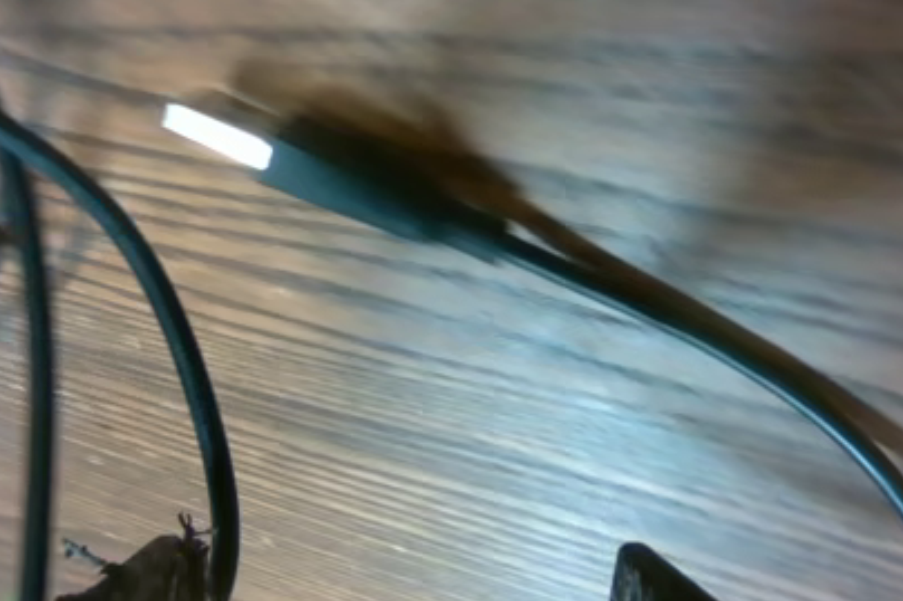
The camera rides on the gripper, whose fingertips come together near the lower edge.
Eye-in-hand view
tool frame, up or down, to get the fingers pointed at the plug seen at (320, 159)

up

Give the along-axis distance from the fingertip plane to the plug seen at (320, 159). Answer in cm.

4.0

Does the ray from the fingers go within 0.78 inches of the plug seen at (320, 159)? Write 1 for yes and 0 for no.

0

